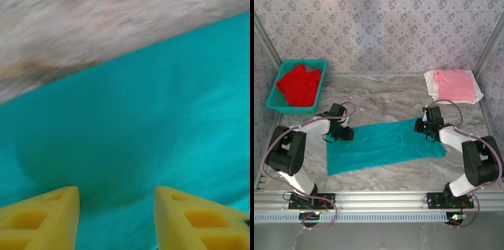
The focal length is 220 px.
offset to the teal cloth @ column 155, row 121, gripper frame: right by 0.7 inches, up by 1.1 inches and forward by 0.6 inches
